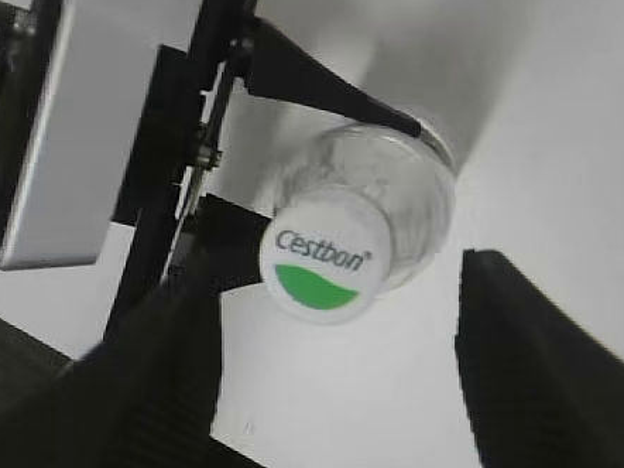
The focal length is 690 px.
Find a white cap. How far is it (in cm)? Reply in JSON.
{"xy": [326, 242], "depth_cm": 17.6}
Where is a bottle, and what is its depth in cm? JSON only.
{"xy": [364, 198], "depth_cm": 18.2}
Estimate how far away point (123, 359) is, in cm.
8.4
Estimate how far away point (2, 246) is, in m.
0.170
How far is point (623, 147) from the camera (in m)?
0.324
